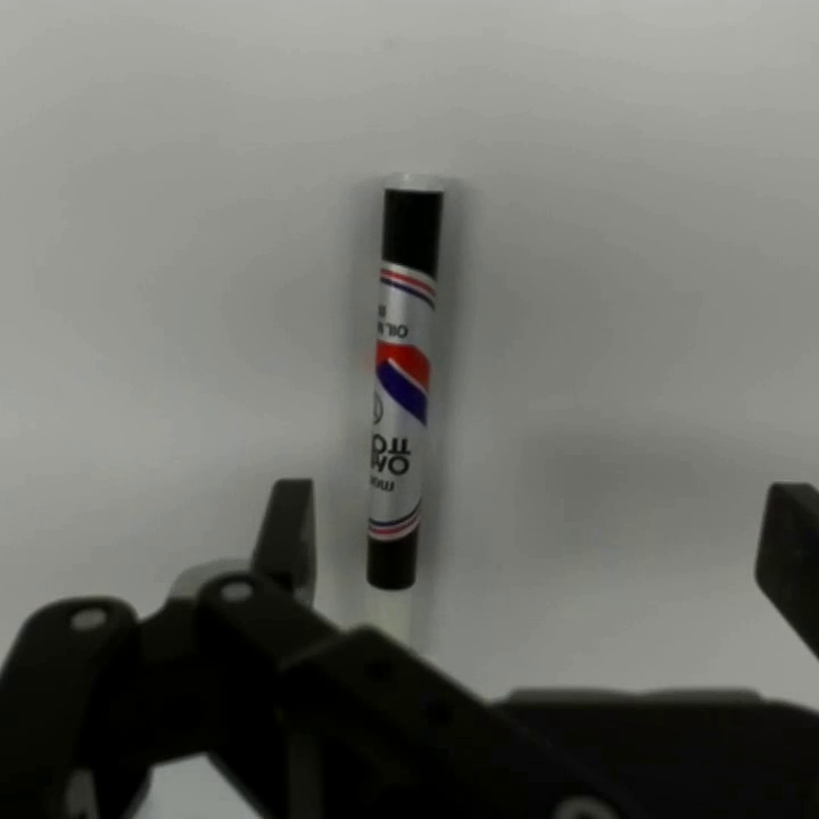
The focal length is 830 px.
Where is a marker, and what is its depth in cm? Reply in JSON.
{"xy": [414, 191], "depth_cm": 21.5}
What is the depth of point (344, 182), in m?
0.228
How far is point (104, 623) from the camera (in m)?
0.106
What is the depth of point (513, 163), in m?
0.226
